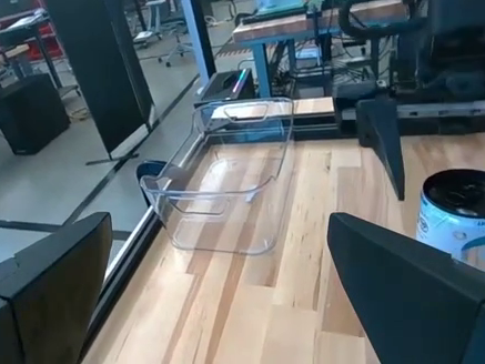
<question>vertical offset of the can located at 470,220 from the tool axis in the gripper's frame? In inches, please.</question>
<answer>Shift 2.1 inches down.</answer>
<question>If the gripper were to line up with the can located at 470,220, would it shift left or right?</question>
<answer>It's right for the can located at 470,220.</answer>
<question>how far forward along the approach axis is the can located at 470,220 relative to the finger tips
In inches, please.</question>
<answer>Roughly 4.1 inches ahead of the tips.</answer>
